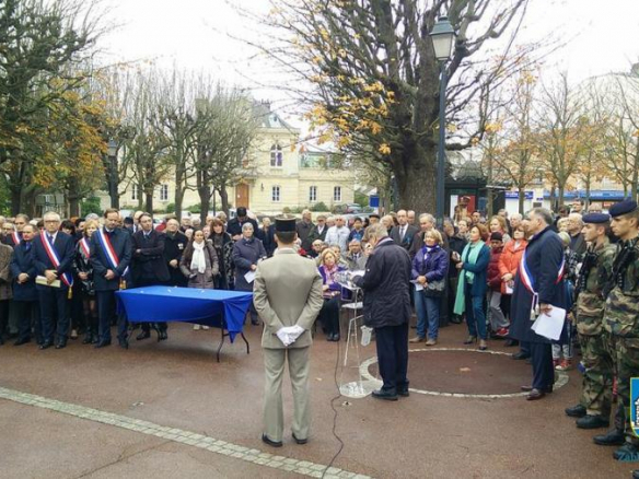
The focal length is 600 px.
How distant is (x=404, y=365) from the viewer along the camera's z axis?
679cm

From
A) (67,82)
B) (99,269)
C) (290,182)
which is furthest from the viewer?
(290,182)

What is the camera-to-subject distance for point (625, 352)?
5.07 metres

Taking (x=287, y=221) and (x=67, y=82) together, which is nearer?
(x=287, y=221)

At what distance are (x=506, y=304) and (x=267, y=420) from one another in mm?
6067

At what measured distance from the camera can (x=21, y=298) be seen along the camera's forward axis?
9.25 meters

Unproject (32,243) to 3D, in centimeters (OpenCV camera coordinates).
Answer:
(-448, 6, 924)

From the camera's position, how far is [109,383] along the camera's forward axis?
7261 mm

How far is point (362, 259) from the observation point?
27.7ft

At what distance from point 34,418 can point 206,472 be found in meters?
2.37

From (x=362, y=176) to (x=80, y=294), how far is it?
123 ft

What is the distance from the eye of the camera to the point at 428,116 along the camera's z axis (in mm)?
13264

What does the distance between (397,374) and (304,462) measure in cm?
207

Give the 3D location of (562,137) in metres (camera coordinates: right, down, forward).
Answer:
(11.53, -4.85, 28.71)

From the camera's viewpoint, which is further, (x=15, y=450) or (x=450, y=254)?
(x=450, y=254)

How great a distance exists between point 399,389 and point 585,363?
2.01 m

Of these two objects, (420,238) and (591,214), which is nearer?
(591,214)

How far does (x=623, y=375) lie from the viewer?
5.18 metres

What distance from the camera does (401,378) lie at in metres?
6.79

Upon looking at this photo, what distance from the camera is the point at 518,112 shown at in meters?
27.9

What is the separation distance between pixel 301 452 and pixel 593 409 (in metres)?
2.83

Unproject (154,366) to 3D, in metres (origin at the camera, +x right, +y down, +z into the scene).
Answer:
(-2.23, 1.72, 8.07)

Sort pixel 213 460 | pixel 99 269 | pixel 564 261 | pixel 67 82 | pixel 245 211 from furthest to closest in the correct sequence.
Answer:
pixel 67 82
pixel 245 211
pixel 99 269
pixel 564 261
pixel 213 460
